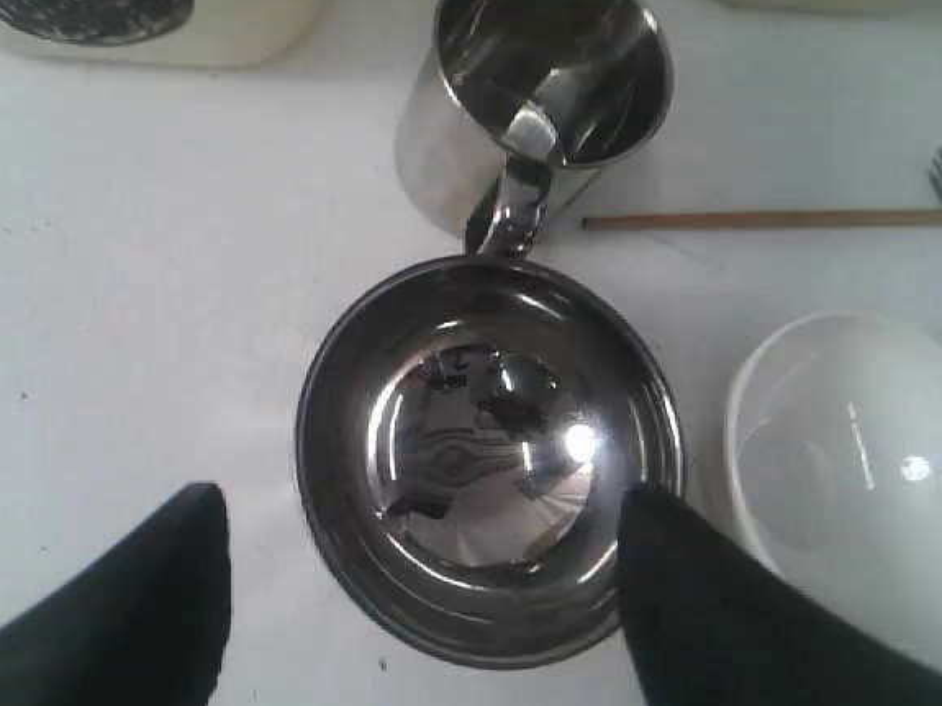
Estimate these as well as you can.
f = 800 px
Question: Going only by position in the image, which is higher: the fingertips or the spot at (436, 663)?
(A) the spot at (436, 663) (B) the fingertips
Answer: B

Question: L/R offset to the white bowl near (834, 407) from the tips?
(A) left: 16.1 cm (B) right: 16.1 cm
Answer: B

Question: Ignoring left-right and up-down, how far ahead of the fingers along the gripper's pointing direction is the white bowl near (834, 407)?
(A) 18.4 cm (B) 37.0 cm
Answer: A

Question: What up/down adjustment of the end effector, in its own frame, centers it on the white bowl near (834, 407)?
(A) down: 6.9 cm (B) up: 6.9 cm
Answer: A

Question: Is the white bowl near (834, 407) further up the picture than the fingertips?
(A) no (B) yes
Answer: B

